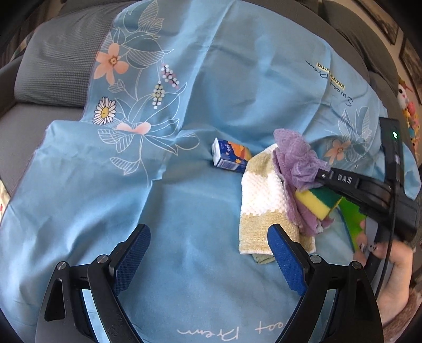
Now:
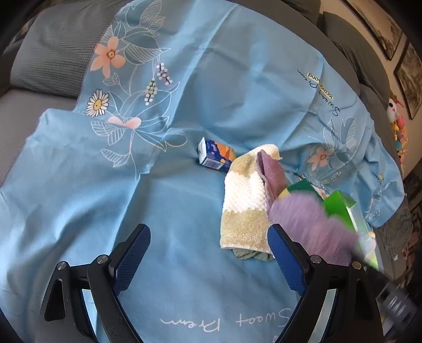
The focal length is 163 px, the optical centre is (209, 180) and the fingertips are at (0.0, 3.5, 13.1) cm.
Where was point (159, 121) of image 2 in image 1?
[169, 124]
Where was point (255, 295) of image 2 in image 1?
[275, 301]
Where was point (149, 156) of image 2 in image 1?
[160, 162]
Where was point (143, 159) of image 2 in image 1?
[154, 164]
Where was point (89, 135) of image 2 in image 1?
[96, 144]
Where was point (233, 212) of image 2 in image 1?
[252, 215]
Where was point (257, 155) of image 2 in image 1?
[273, 153]
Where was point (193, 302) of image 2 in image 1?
[211, 311]
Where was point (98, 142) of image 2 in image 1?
[106, 150]
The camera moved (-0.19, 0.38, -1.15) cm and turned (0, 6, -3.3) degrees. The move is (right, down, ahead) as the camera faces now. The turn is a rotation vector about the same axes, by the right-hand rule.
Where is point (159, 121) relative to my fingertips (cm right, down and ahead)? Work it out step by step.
Same point in image 1: (169, 124)
Lens distortion: small
Corrected for the turn = (169, 124) rotated by (0, -6, 3.3) degrees = (154, 119)
Disparity in x = 154 - 159 = -5 px, too small to triangulate
Depth: about 31.4 cm
Right of the camera: about -10.5 cm
Down from the camera: about -12.4 cm
From the fingertips = (right, down, depth) - fingertips = (-10.5, -12.4, 31.4) - (0.0, 3.5, 13.1) = (-10.5, -15.9, 18.3) cm
Between the fingers? no
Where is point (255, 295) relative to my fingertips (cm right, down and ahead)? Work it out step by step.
Same point in image 1: (275, 301)
Lens distortion: too large to triangulate
Depth: about 17.0 cm
Right of the camera: about 6.1 cm
Down from the camera: about 15.3 cm
From the fingertips = (right, down, depth) - fingertips = (6.1, 15.3, 17.0) - (0.0, 3.5, 13.1) = (6.1, 11.8, 3.9) cm
Between the fingers? no
